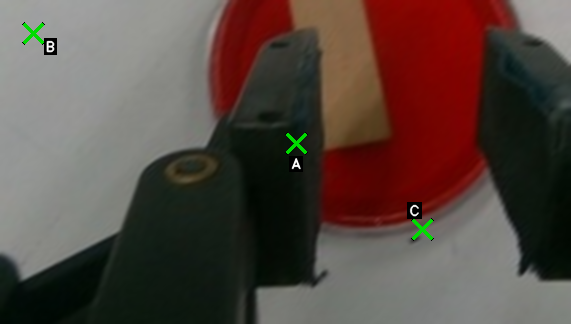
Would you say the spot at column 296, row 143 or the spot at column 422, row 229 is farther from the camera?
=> the spot at column 422, row 229
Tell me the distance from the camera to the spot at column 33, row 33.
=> about 16.9 centimeters
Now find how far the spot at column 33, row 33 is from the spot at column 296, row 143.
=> about 12.3 centimeters
